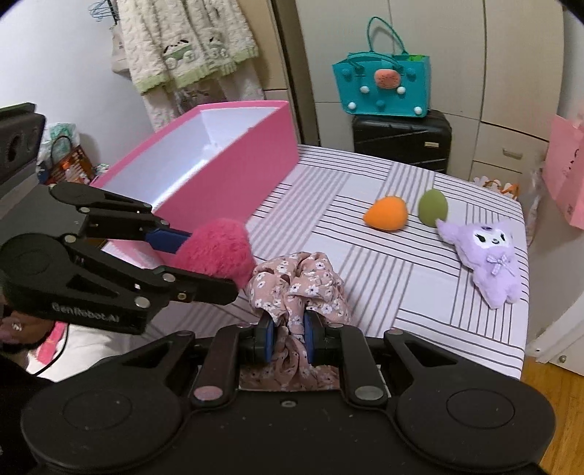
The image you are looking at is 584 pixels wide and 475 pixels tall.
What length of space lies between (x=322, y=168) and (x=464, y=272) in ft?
0.848

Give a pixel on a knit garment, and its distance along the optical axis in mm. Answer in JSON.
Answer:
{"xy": [183, 44], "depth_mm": 707}

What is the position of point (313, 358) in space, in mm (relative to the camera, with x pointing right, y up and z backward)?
(10, -42, -102)

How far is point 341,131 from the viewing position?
1064 millimetres

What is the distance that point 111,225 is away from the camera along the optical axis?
6.15 inches

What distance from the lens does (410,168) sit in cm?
37.5

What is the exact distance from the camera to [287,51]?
2.278 feet

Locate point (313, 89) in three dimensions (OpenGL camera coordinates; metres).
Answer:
(0.100, 0.665, -0.961)

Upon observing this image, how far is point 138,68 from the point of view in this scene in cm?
66.3

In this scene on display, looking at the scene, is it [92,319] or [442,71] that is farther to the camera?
[442,71]

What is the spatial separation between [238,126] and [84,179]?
925 millimetres

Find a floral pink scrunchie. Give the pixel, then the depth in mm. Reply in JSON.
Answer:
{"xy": [298, 281], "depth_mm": 146}

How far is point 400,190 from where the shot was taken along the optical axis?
0.345 meters

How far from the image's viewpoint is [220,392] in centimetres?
6.0

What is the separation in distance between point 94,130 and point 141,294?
1.485 m

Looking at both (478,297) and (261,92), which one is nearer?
(478,297)

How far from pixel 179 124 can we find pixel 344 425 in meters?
0.491

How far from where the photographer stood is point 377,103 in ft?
2.450

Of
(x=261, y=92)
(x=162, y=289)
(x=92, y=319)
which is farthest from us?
(x=261, y=92)
